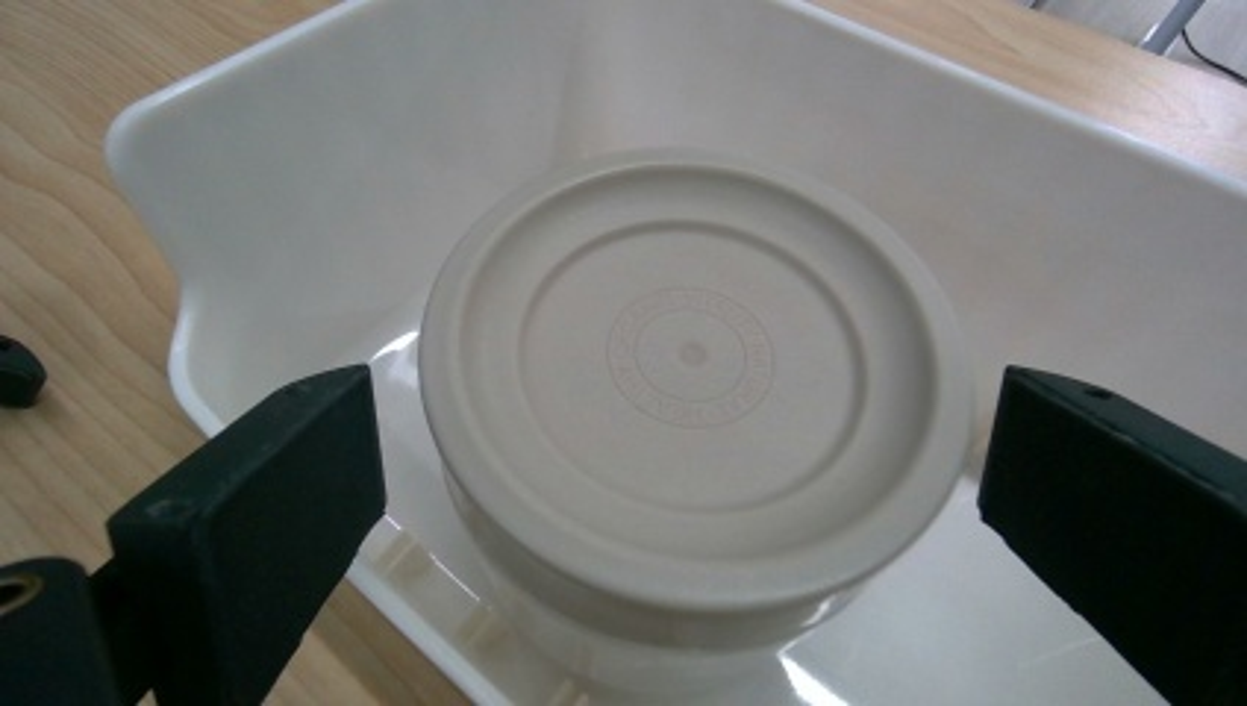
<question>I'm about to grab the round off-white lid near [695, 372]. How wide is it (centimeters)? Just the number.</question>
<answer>7.7</answer>
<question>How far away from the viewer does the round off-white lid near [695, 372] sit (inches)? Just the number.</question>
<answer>3.8</answer>
